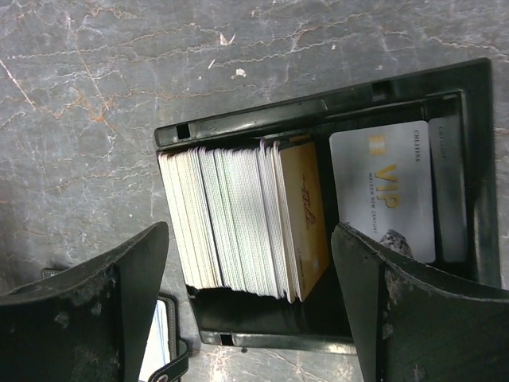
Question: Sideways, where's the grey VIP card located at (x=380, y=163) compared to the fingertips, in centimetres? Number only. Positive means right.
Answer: +8.1

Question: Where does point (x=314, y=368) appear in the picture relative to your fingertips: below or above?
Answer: below

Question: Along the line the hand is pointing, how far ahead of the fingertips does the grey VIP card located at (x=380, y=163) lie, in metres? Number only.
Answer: 0.053

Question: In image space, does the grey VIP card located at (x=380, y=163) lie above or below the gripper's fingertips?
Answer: above

